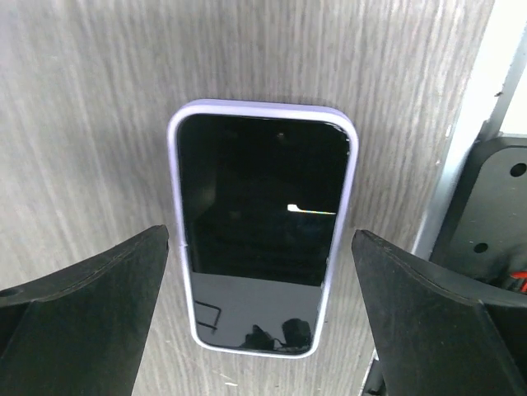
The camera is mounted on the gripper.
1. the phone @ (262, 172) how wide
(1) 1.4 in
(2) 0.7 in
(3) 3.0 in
3
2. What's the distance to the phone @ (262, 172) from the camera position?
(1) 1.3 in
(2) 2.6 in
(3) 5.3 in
3
